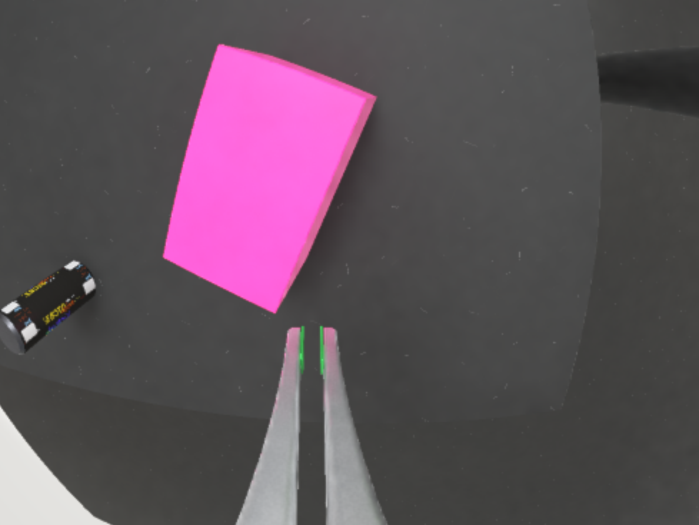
[request] how far away is the box at x=262, y=172 from the camera in this shot
Measure in cm. Return JSON.
[reply] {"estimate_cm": 20.4}
[request] Need depth of pixel x=76, y=126 from the camera. Measure in cm. Return JSON.
[reply] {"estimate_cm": 29.7}
[request] Can you tell me which is farther away, pixel x=430, y=128 or pixel x=603, y=7? Return JSON.
[reply] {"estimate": "pixel x=603, y=7"}
[request] Now determine: pixel x=406, y=449 or the can at x=45, y=306, which is farther from the camera? Return JSON.
[reply] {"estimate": "pixel x=406, y=449"}
[request] Camera-to-pixel x=242, y=309 range (cm)? Return JSON.
[reply] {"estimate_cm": 36.2}
[request] How far is pixel x=107, y=216 from me, looking through this camera (cm)? Return JSON.
[reply] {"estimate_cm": 33.8}
[request] Along the viewing direction, how far away is pixel x=155, y=2 (cm)? Return JSON.
[reply] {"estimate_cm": 23.8}
